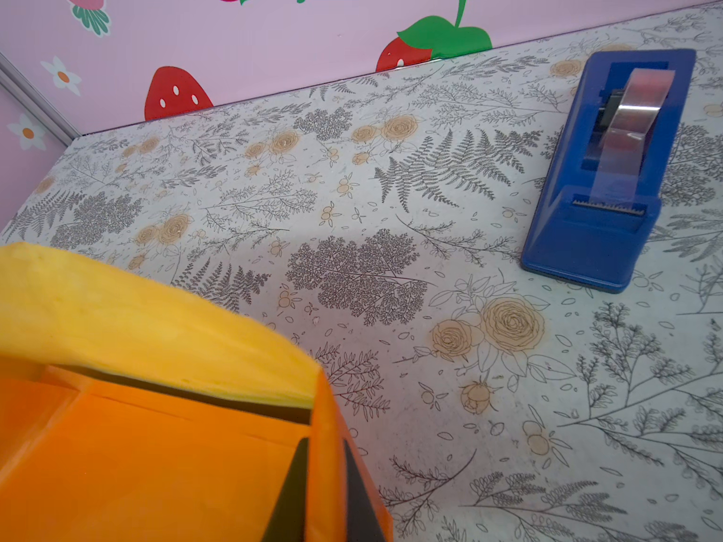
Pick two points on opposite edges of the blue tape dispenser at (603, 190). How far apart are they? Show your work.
Actual span ≈ 16.0 cm
Opposite edges: (574, 281), (650, 50)
Span in pixels = √((650 - 574)² + (281 - 50)²) = 243 px
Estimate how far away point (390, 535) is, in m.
0.185
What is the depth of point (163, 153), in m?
0.496
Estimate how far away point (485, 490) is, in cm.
18.3
